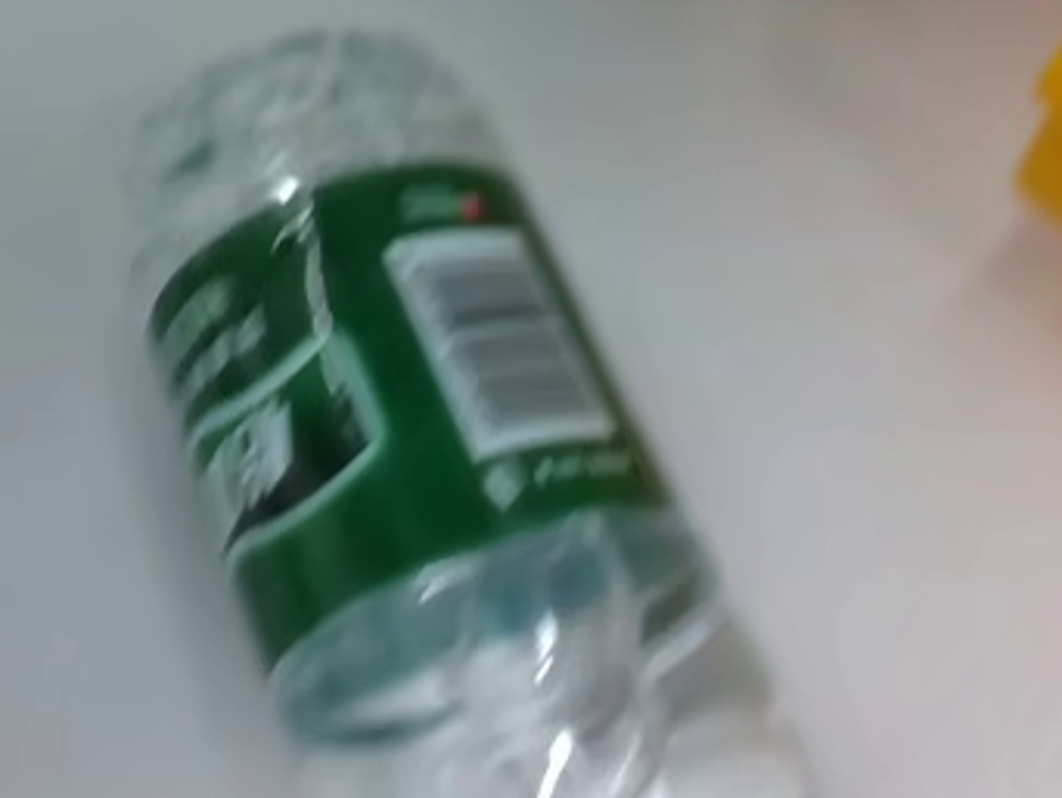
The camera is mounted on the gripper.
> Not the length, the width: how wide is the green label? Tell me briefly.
roughly 0.054 metres
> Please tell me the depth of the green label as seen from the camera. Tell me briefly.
Approximately 0.233 metres.
